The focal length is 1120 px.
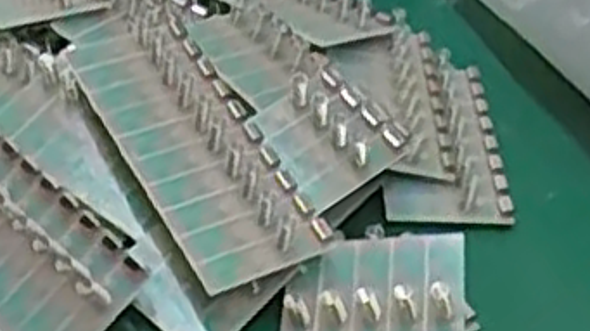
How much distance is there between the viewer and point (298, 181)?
0.26 metres

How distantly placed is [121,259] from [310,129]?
0.06 m

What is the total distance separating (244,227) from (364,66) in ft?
0.27

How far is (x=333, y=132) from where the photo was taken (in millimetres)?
270

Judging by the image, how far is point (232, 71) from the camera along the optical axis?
0.945 feet

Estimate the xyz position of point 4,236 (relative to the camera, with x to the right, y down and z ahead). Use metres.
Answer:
(-0.066, 0.016, 0.256)

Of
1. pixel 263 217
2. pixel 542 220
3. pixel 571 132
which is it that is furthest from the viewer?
pixel 571 132

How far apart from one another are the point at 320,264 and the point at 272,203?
0.057 ft

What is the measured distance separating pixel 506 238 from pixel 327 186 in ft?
0.16

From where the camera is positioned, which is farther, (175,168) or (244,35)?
(244,35)

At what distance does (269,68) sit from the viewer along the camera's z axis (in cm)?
29.3

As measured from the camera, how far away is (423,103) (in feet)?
1.00

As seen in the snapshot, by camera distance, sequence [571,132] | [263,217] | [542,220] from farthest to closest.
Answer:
[571,132], [542,220], [263,217]

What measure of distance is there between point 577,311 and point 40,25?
16.0cm

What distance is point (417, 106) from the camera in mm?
304

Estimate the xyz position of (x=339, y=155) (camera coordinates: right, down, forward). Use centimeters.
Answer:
(1.1, -0.2, 26.7)

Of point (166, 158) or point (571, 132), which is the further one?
point (571, 132)

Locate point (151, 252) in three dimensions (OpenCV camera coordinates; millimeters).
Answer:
(-33, 20, 255)

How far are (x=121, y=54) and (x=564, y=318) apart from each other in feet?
0.41

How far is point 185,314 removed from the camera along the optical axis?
0.25m

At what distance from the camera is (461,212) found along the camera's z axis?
281 mm

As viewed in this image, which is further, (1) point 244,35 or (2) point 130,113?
(1) point 244,35

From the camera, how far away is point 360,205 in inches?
10.96
